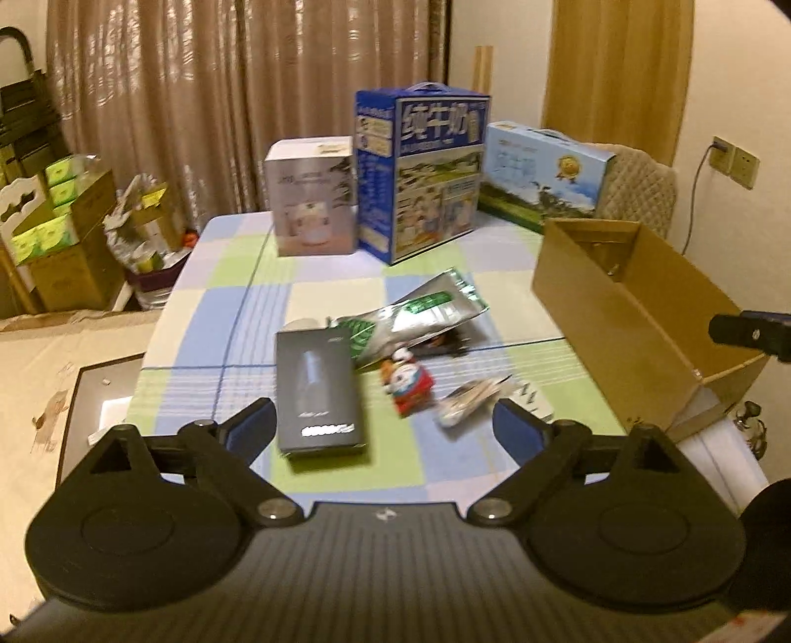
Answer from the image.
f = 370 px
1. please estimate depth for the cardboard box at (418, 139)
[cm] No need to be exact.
approx. 50 cm
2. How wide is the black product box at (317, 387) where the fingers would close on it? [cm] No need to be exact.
approx. 8 cm
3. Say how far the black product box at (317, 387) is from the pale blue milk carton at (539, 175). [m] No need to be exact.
approx. 0.61 m
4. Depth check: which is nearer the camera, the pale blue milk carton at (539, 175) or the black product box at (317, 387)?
the black product box
